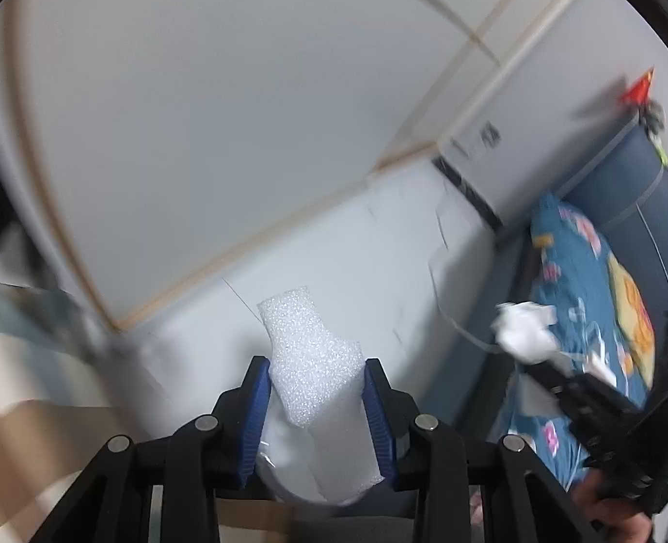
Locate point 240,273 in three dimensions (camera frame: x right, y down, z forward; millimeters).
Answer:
(-222, 4, 690)

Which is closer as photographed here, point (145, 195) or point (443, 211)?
point (145, 195)

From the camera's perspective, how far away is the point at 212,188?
0.34 metres

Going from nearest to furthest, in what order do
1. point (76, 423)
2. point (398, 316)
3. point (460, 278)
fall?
point (76, 423) < point (398, 316) < point (460, 278)

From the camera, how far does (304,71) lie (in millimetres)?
275

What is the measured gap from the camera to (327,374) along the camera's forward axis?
0.12 meters

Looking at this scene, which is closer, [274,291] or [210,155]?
[210,155]

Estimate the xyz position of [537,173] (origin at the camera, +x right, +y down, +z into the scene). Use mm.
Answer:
(1034, -512, 1195)

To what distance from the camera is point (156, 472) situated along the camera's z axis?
5.5cm

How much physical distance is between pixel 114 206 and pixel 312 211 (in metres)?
0.57

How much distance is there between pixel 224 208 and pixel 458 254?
1.02 m

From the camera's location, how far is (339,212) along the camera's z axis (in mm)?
960

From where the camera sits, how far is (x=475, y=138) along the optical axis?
4.292 feet

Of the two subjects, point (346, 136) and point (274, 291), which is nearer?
point (346, 136)

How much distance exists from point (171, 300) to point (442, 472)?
52.2cm

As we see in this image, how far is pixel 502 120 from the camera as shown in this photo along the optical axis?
116.6cm

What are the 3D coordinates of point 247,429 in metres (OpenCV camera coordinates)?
(-0.024, 0.044, 0.073)

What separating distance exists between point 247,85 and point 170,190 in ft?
0.45

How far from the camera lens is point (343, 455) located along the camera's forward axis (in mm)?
111

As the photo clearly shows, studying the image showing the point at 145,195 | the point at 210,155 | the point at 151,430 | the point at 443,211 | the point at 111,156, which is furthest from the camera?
the point at 443,211

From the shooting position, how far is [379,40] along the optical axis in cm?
30.1

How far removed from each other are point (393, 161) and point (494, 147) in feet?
2.25

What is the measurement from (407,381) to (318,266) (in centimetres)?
39.6
